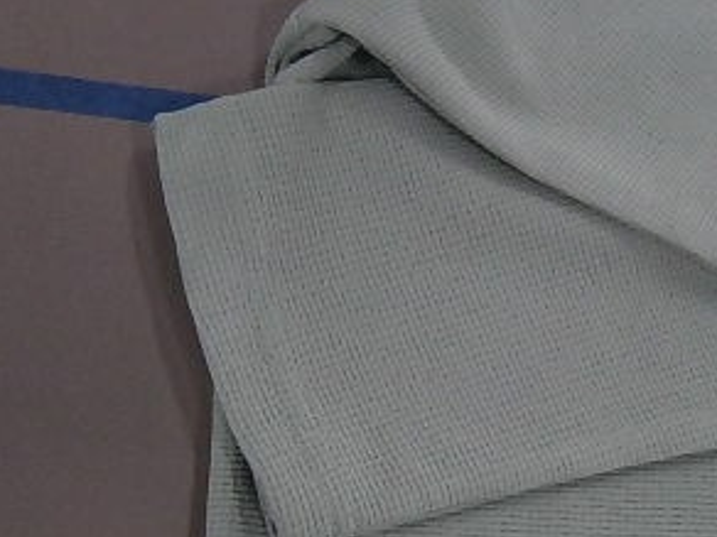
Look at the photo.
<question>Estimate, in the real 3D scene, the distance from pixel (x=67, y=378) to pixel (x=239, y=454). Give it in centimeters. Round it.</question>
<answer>5 centimeters.</answer>
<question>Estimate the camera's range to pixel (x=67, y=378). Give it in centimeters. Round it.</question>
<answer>30 centimeters.</answer>
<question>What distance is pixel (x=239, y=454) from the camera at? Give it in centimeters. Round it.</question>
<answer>30 centimeters.</answer>
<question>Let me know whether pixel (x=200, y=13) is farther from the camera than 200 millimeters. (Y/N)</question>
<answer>Y.</answer>
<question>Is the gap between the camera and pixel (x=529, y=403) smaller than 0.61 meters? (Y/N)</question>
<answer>Y.</answer>
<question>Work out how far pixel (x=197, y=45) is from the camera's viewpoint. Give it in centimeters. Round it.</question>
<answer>33 centimeters.</answer>
